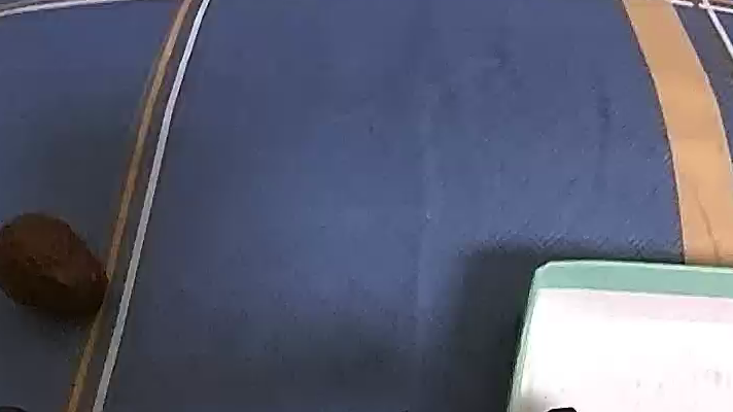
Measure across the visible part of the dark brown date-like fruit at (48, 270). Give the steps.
Actual size ≈ 3.1 cm
Opposite edges: (38, 309), (62, 221)
Apparent size = √((62 - 38)² + (309 - 221)²) = 91 px
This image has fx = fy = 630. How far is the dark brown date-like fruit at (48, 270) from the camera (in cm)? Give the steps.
Depth = focal length × actual size / apparent size = 630 × 3.1 / 91 = 21.5 cm
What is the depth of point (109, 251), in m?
0.222
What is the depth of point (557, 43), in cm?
22.7
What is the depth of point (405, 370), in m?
0.182
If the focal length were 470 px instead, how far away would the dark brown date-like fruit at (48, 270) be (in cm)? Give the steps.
Depth = focal length × actual size / apparent size = 470 × 3.1 / 91 = 16.0 cm
